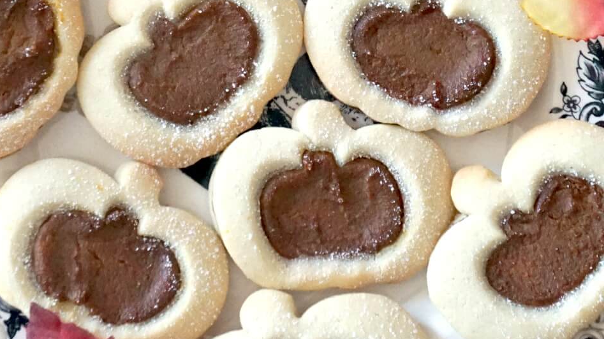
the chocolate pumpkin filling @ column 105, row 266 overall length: 49 millimeters.
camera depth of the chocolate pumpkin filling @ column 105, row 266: 423 millimeters.
